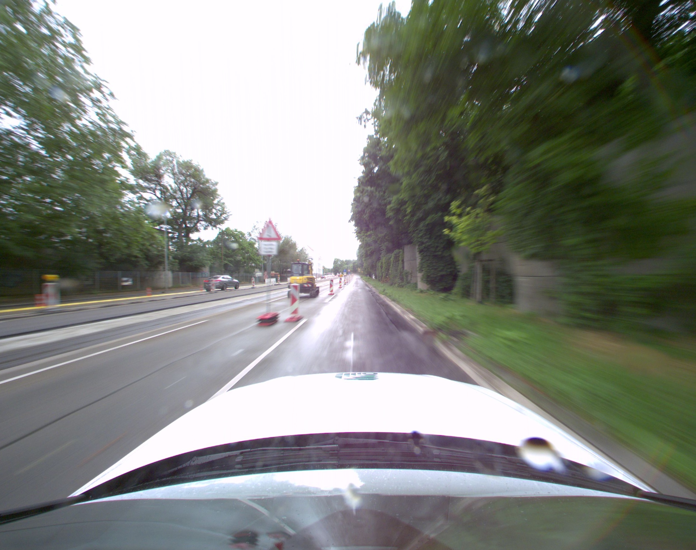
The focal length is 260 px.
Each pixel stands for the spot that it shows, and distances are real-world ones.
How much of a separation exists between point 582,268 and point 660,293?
117cm

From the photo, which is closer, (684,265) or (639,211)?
(684,265)

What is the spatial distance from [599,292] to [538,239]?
5.94ft

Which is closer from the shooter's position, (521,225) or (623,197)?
(623,197)

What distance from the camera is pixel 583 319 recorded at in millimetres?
4918

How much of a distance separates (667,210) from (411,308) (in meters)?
7.13

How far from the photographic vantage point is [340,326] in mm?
7947

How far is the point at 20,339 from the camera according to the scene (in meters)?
6.70

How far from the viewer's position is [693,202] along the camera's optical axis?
4.32 m

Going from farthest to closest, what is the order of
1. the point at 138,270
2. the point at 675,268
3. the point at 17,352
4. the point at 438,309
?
the point at 138,270 > the point at 438,309 > the point at 17,352 > the point at 675,268

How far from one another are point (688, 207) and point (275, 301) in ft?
50.2

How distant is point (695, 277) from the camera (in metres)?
3.84

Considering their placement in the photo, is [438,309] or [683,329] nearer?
[683,329]

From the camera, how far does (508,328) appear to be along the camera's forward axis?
217 inches

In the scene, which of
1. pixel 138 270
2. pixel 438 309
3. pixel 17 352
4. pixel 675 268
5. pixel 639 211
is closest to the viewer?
pixel 675 268

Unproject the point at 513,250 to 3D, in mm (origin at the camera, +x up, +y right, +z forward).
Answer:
(644, 4610, 7483)

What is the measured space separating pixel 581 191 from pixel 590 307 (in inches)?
90.5

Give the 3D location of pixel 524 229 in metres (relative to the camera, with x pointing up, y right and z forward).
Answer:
(1.09, 4.35, 6.60)

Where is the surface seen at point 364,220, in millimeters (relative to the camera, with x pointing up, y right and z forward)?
(4752, 1033, 23639)

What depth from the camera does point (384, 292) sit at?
18374 millimetres

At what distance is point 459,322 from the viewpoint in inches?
269

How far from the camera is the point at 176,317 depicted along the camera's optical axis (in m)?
10.2

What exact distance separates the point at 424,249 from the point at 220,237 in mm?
54950
